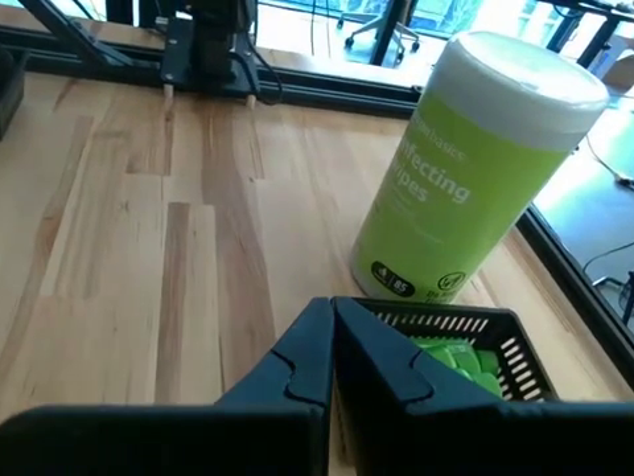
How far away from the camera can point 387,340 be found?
80 millimetres

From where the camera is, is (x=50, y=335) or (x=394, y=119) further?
(x=394, y=119)

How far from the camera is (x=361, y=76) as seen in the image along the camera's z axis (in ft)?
2.304

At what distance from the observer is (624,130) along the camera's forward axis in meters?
3.357

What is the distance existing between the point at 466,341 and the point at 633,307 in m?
1.667

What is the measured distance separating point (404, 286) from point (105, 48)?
0.460m

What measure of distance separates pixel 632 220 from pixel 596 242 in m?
0.433

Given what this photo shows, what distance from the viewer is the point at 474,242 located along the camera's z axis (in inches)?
12.31

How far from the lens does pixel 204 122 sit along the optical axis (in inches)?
20.28

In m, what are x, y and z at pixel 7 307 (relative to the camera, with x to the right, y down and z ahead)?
(-0.220, 0.049, 0.291)

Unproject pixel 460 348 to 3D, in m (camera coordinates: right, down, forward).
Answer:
(0.105, 0.081, 0.321)

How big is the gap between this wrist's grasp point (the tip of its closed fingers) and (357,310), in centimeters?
1.3

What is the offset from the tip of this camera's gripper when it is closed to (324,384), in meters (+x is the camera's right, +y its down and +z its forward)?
(-0.004, 0.003, -0.046)

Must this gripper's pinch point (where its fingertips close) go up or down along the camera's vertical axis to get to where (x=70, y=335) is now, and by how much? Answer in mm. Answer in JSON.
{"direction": "down", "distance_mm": 50}

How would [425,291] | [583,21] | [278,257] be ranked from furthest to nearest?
[583,21] > [278,257] > [425,291]

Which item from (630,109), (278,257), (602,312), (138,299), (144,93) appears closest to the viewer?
(138,299)

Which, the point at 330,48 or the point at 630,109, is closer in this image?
the point at 330,48

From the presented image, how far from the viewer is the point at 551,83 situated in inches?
10.05

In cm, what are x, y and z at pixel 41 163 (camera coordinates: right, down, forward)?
(-26.5, -7.2, 39.7)

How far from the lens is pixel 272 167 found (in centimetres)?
48.8

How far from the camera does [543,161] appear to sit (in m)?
0.268

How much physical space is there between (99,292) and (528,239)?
0.459m

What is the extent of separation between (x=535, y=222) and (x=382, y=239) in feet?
0.867

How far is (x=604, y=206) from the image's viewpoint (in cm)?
241.2

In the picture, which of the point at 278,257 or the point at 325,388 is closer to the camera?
the point at 325,388

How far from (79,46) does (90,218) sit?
261mm

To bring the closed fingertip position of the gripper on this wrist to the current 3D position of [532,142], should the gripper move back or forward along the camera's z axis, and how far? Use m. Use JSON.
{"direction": "forward", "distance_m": 0.147}
